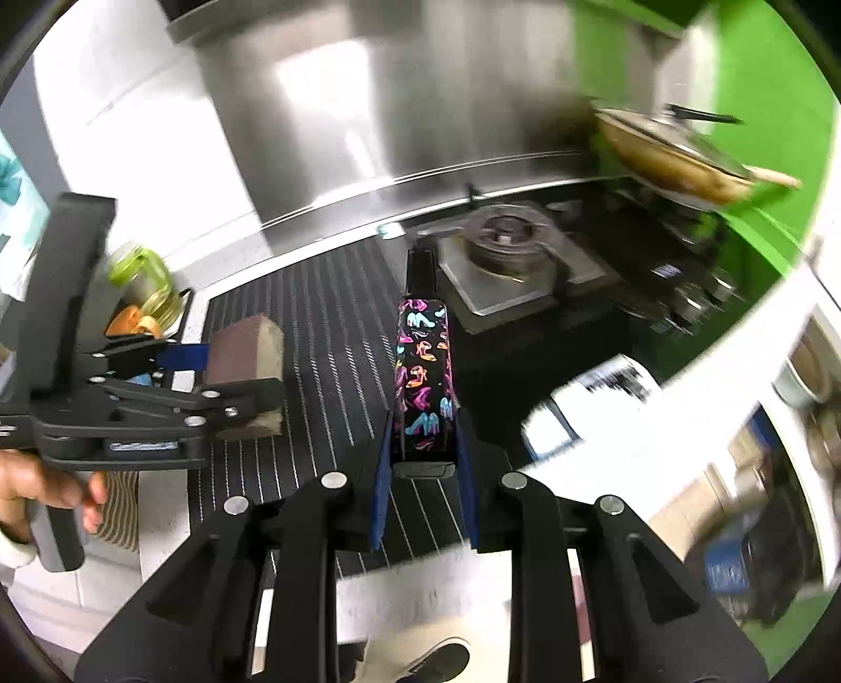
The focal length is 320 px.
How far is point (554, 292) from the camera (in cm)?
34.0
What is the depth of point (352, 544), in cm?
6.2
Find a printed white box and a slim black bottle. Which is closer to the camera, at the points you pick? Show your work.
Printed white box: at (589, 400), depth ~ 26.5 cm
Slim black bottle: at (423, 368), depth ~ 12.4 cm
Compare the depths: 12.4 < 26.5
Closer to the camera: slim black bottle
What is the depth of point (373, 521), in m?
0.07
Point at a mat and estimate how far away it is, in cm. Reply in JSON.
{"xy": [326, 316], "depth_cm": 38.6}
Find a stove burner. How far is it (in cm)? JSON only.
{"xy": [505, 237], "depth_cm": 37.4}
